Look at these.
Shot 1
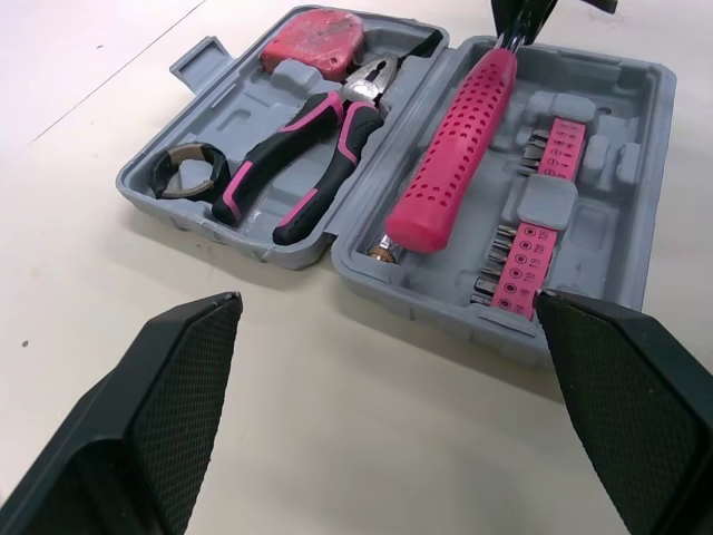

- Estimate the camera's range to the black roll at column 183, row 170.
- around 22.7 centimeters
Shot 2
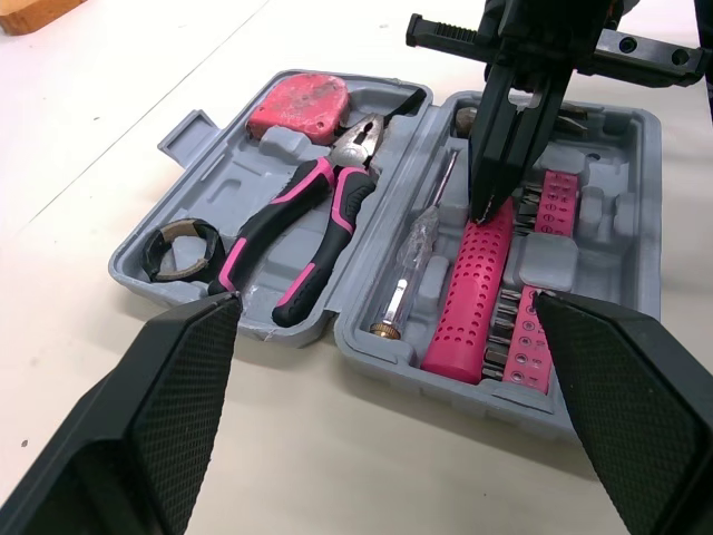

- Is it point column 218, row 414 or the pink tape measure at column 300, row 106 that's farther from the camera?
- the pink tape measure at column 300, row 106
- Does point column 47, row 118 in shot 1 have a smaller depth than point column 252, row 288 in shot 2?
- no
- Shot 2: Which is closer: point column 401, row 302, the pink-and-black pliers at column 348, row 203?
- point column 401, row 302
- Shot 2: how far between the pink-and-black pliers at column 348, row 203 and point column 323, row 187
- around 2.3 centimeters
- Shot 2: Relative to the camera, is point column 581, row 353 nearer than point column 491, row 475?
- yes
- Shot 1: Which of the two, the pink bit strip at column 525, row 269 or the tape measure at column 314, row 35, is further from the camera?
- the tape measure
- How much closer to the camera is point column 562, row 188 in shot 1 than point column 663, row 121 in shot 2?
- 5.2 centimeters
